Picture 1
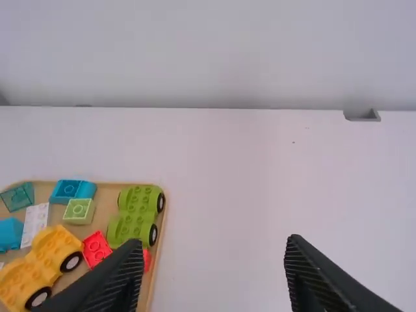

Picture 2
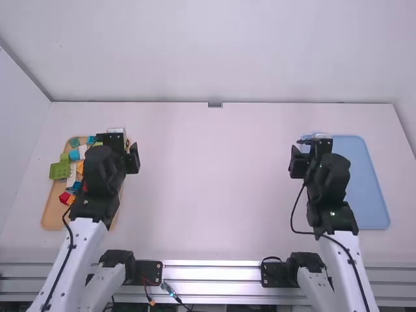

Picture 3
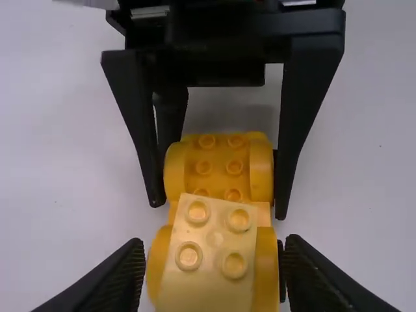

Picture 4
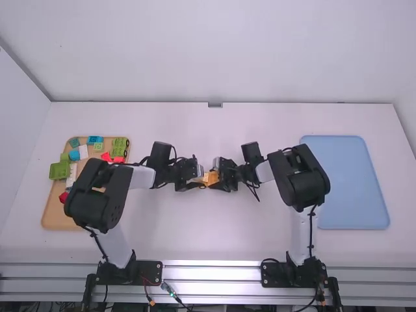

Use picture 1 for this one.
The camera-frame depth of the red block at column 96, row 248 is 327 millimetres.
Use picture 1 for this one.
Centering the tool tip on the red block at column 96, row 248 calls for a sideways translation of 152 millimetres left.
